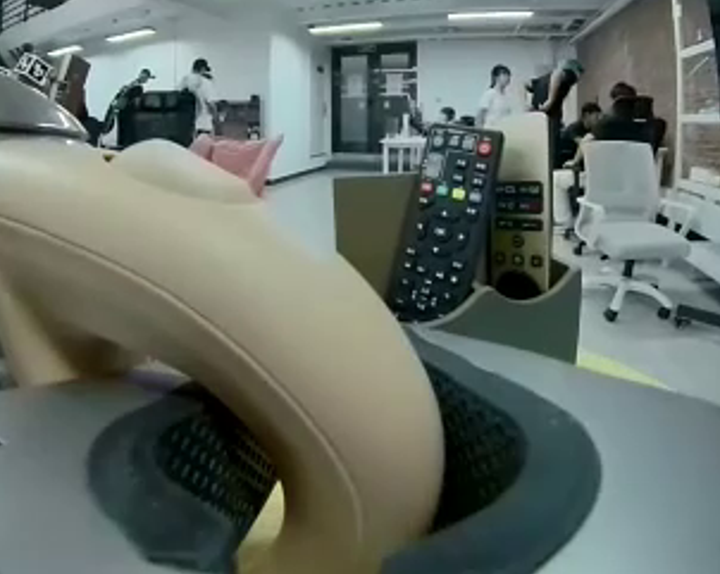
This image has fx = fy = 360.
farther target (point column 387, row 272, the handle near column 232, row 334): Point column 387, row 272
distance camera to point column 492, row 329: 0.2 metres
further back: point column 277, row 1 or point column 177, row 284: Point column 277, row 1
distance from point column 373, row 8 to the handle near column 232, row 334: 5.4 metres
range point column 492, row 329 to point column 277, row 1: 5.5 metres
